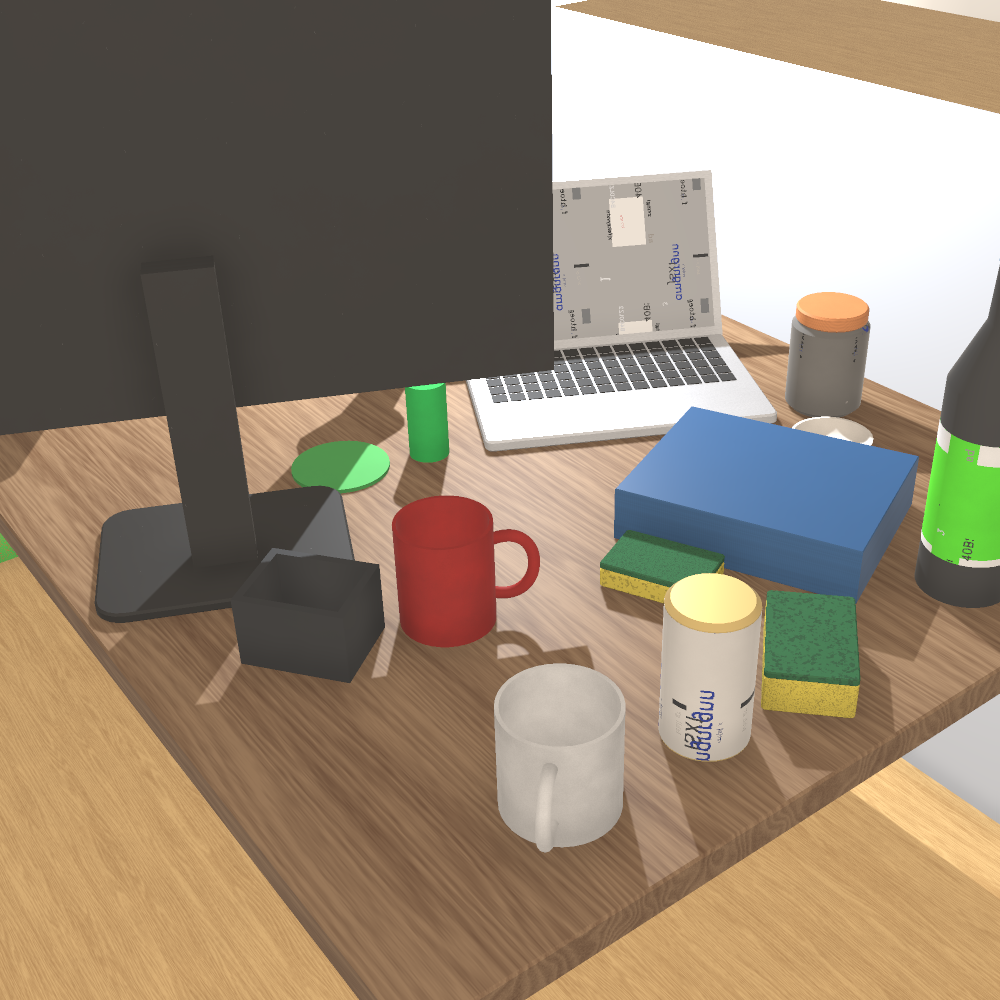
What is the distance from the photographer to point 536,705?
91.2 cm

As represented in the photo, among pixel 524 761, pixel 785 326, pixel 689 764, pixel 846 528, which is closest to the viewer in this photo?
pixel 524 761

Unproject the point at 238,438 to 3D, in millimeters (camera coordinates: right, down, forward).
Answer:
(-215, -51, 1091)

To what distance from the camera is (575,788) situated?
846mm

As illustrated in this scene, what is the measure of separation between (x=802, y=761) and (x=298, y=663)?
38.6 centimetres

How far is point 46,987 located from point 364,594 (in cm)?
87.4

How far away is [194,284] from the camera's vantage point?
1.017 metres

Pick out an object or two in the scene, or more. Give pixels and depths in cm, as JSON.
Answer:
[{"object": "cylinder", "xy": [427, 422], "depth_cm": 128.6}, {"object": "monitor", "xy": [261, 239], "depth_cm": 103.6}]

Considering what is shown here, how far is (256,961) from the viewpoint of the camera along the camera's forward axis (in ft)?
5.278

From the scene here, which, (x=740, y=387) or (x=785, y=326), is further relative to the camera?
(x=785, y=326)

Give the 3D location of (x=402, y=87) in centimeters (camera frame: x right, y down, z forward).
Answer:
(-7.3, -31.1, 99.9)

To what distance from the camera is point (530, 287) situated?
1.104 meters

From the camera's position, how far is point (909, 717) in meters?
0.971

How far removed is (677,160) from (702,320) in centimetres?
42.6

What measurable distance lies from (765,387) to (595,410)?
199 mm

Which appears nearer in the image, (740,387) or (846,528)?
(846,528)

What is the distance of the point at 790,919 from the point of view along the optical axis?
1.640 meters

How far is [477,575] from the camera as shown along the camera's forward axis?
40.68 inches
